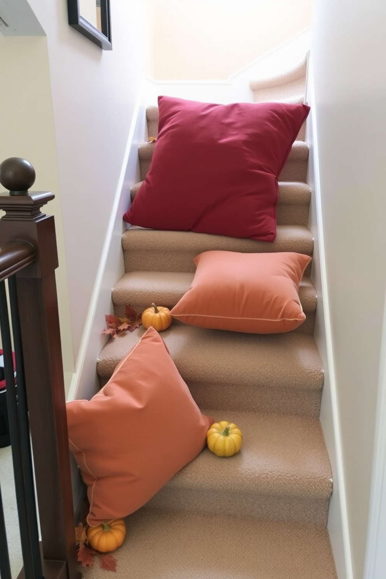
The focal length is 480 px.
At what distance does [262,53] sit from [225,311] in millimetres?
2418

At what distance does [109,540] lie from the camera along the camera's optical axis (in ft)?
4.70

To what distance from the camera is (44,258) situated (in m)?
1.09

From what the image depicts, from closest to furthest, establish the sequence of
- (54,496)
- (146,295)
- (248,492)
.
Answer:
1. (54,496)
2. (248,492)
3. (146,295)

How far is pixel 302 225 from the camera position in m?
2.34

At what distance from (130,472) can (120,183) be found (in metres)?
1.29

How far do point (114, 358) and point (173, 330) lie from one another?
0.91 feet

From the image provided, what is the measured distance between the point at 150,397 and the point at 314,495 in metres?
0.60

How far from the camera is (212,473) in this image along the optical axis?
153 centimetres

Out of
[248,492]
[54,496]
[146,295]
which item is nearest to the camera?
[54,496]

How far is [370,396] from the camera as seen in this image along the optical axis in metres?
1.13

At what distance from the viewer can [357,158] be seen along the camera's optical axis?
140 centimetres

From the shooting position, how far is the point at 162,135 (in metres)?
2.28

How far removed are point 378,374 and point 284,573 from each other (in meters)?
0.72

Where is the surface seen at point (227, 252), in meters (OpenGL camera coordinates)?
(0.14, 0.15, -2.00)

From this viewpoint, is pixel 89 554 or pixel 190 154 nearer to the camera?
pixel 89 554

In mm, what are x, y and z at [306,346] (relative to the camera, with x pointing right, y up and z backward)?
(442, -221, -1871)

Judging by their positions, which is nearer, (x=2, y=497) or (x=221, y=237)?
(x=2, y=497)

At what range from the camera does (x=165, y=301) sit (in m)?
2.00

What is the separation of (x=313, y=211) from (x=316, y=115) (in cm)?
47

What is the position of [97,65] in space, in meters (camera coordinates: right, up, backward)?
(-0.37, 0.86, -1.83)

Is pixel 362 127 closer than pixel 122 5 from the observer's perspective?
Yes

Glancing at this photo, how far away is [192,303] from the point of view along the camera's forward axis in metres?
1.74
